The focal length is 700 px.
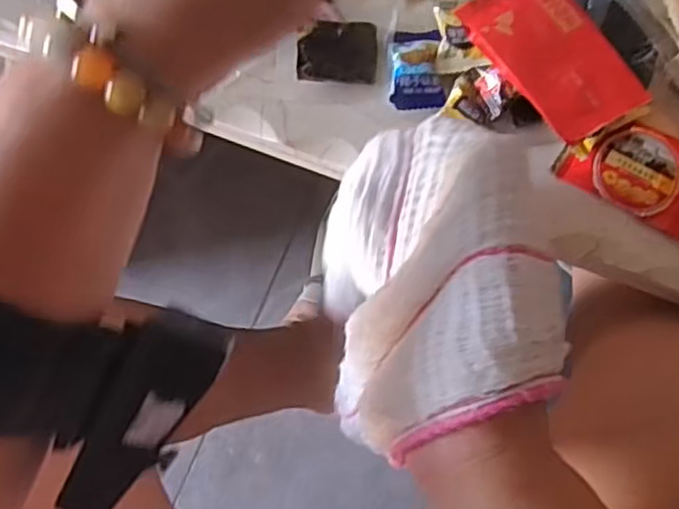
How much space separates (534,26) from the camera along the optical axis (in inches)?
13.31

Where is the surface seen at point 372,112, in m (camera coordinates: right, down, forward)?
(0.021, -0.077, 0.373)

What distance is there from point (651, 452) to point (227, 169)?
2.477 ft

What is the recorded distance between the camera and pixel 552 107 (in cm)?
32.3

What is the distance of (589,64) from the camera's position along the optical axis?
32.8 centimetres

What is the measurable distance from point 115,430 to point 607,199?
0.793 ft

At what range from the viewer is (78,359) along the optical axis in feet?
0.78

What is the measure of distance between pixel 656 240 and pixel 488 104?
11.0 cm

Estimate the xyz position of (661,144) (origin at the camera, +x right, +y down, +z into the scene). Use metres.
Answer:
(0.168, -0.057, 0.335)

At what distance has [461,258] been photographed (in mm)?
235

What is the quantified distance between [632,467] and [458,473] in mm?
102

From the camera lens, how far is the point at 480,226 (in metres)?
0.23

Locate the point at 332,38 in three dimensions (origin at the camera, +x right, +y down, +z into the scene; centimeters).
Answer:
(-0.1, -11.6, 37.0)

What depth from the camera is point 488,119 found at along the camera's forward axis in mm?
349

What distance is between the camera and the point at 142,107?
201mm

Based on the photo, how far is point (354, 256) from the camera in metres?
0.31
